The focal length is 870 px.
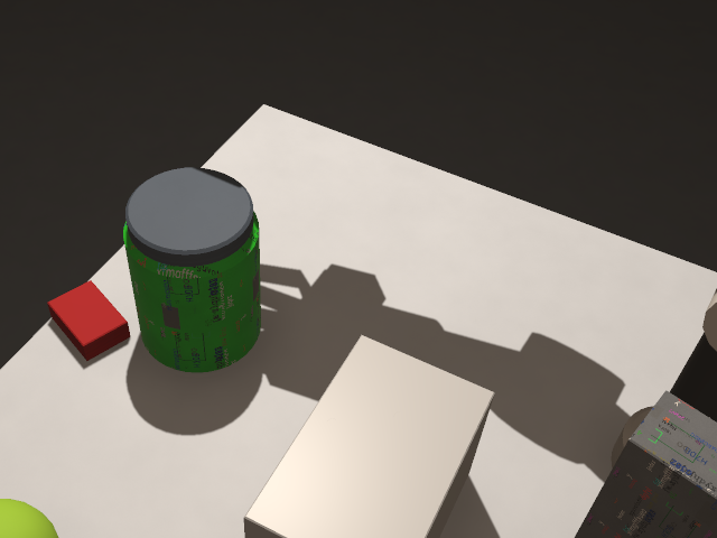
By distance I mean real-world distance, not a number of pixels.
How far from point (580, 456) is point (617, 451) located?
0.03 metres

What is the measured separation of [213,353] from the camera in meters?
0.61

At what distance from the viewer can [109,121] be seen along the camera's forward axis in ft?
5.79

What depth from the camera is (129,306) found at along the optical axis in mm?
668

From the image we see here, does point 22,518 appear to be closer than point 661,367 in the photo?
Yes

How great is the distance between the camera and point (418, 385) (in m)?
0.52

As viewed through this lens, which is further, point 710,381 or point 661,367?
point 661,367

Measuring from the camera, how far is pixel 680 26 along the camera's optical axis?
217.1cm

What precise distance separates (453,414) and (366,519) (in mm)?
84

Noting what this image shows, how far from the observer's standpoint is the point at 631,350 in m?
0.67

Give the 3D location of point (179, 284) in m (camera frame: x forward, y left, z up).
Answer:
(0.554, 0.114, -0.010)

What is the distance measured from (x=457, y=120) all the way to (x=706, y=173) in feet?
1.71

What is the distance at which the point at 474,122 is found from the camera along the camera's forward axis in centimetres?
184.6

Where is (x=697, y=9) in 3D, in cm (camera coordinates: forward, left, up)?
(223.3, -86.9, 66.5)

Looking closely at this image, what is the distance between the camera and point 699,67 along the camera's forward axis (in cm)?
205.0

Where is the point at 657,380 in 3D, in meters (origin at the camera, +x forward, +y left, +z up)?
(0.655, -0.225, -0.084)

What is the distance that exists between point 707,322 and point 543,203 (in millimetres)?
1246

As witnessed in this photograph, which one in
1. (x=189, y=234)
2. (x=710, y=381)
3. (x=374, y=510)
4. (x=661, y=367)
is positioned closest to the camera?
(x=374, y=510)

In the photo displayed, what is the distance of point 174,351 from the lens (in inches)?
23.93

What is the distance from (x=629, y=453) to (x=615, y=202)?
52.92 inches

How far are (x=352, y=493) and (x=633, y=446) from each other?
14.8 centimetres

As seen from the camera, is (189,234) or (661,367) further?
(661,367)

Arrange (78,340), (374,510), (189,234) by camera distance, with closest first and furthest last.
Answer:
(374,510) → (189,234) → (78,340)
